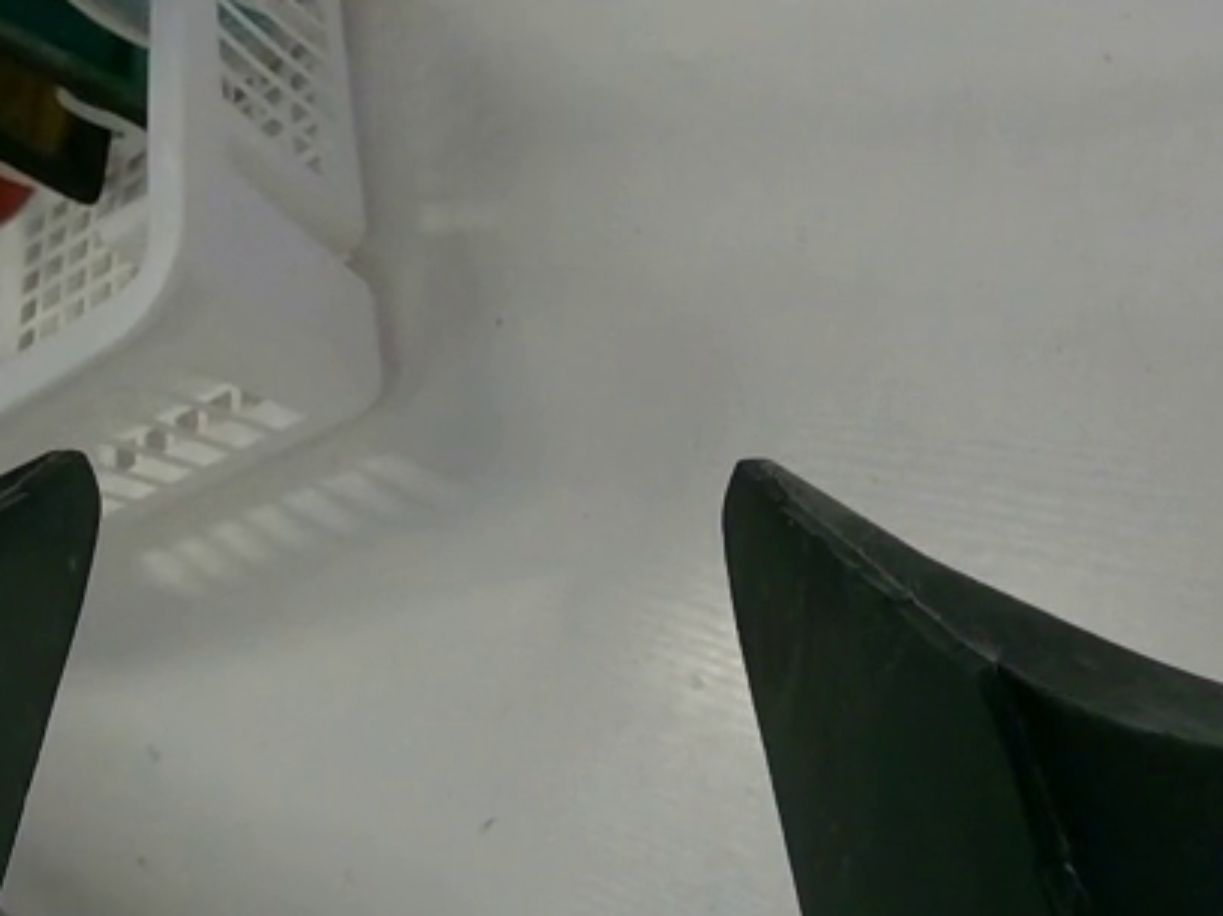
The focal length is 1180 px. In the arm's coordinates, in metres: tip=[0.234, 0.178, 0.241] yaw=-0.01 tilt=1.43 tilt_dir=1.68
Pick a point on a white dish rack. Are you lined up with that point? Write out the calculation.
White dish rack: pixel (172, 328)
Where the gripper would land if it went straight down: (950, 750)
Offset right in the picture ≈ -0.163 m
Offset up in the picture ≈ 0.117 m
Picture right, in the arm's axes = (cos(yaw), sin(yaw)) = (cos(-0.01), sin(-0.01)) = (1.000, -0.010)
Picture up, in the arm's axes = (-sin(yaw), cos(yaw)) = (0.010, 1.000)
Move = offset right · picture right + offset up · picture up = -0.163 · (1.000, -0.010) + 0.117 · (0.010, 1.000) = (-0.162, 0.119) m
New position = tip + move = (0.234, 0.178) + (-0.162, 0.119) = (0.072, 0.297) m
Length of the move = √((-0.162)² + 0.119²) = 0.201 m
Lined up (within 0.02 m)? 0.201 ≥ 0.02, so no
